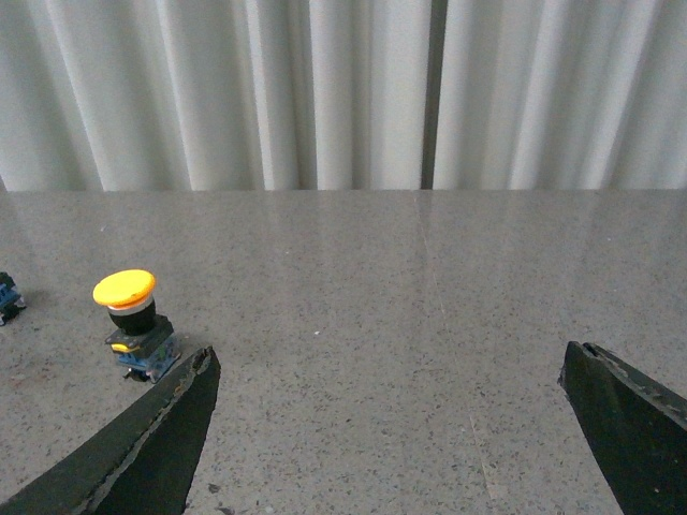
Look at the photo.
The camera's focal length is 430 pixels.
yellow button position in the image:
column 132, row 321
